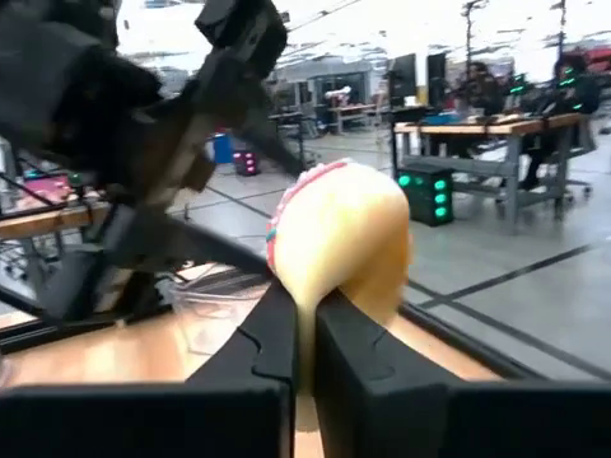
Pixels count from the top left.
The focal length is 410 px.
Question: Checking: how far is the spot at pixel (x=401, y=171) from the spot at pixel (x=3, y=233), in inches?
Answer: Roughly 123.9 in.

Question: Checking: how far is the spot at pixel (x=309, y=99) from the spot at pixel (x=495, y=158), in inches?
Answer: Roughly 114.7 in.

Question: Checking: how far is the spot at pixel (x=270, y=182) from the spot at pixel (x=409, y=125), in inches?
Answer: Roughly 83.6 in.

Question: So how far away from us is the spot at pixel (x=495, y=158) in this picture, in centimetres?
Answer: 362.4 cm.

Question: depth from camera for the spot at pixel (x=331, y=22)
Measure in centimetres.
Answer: Depth: 552.2 cm.

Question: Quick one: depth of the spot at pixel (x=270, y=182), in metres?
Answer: I'd estimate 5.513 m.

